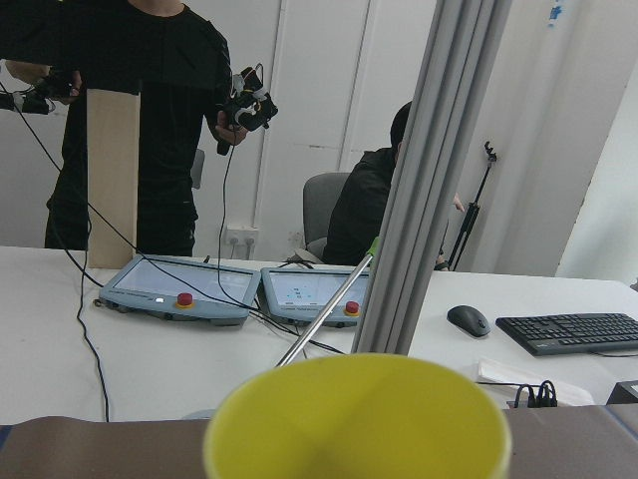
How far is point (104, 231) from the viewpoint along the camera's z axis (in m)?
1.036

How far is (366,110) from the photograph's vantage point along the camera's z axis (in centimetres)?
243.7

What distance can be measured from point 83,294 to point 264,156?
5.143ft

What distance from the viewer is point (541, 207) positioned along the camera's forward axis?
233.6cm

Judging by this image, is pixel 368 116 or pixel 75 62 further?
pixel 368 116

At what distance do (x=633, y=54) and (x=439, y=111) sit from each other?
199.0 centimetres

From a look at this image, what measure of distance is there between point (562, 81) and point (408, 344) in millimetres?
2172

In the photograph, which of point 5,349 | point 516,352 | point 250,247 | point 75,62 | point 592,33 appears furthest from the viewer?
point 250,247

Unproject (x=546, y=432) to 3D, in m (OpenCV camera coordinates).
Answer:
(0.309, 0.259, 0.630)

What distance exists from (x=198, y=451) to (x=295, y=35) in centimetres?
209.2

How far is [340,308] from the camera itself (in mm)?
1006

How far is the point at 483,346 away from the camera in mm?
1021

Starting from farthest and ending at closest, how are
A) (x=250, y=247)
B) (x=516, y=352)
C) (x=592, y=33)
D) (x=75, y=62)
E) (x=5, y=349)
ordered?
(x=250, y=247), (x=592, y=33), (x=516, y=352), (x=75, y=62), (x=5, y=349)

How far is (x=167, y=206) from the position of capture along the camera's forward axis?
136.5 cm

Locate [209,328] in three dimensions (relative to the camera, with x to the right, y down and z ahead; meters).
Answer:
(-0.215, 0.170, 0.911)

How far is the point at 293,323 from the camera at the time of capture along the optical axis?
96.4 cm

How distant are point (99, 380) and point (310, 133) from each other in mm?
1885

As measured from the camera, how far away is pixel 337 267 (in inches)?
49.41

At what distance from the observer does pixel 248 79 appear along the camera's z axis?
1050mm

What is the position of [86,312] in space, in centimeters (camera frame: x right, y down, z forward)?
(-44.9, 13.6, 89.2)

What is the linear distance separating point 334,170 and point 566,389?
180.9 cm

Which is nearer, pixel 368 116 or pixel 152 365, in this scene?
pixel 152 365
